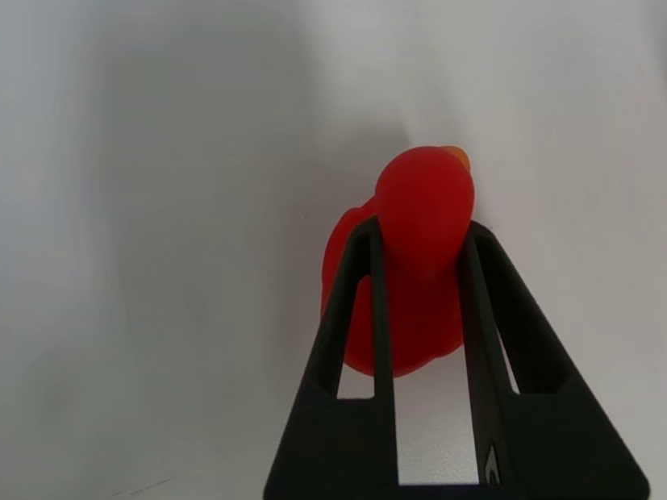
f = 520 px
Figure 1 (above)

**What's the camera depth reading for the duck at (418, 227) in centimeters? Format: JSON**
{"estimate_cm": 11.5}

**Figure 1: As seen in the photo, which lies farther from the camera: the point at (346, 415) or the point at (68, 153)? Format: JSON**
{"estimate": "point at (68, 153)"}

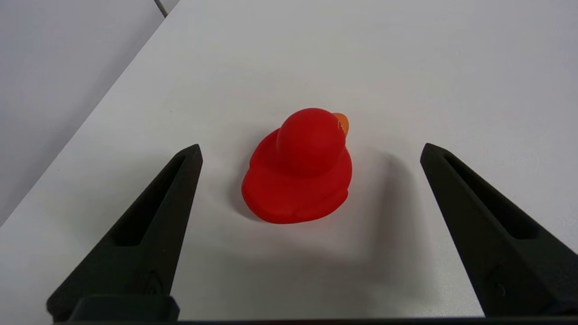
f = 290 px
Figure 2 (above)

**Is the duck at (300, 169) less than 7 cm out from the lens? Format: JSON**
{"estimate": false}

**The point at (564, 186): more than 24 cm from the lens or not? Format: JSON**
{"estimate": false}

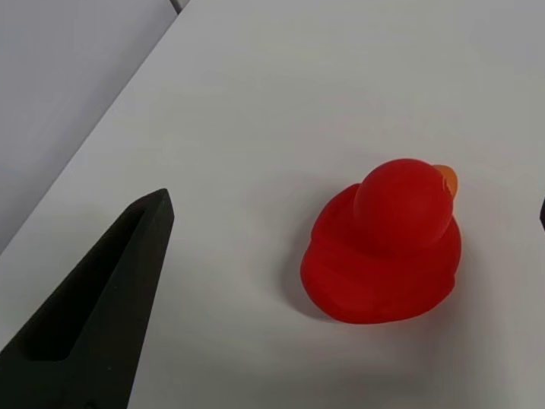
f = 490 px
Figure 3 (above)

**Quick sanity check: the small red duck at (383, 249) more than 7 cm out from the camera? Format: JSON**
{"estimate": true}

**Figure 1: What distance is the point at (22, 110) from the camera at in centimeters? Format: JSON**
{"estimate_cm": 17.0}

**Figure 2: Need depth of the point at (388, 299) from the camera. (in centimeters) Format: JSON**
{"estimate_cm": 11.9}

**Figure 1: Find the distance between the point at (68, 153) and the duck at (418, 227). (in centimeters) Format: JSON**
{"estimate_cm": 11.4}

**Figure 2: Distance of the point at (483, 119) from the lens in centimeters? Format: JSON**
{"estimate_cm": 14.3}

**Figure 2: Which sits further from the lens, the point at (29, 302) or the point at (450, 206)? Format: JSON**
{"estimate": "point at (29, 302)"}

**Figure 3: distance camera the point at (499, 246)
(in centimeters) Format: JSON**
{"estimate_cm": 15.1}

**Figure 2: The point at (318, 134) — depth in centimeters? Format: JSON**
{"estimate_cm": 10.8}

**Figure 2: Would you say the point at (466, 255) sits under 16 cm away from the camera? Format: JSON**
{"estimate": true}

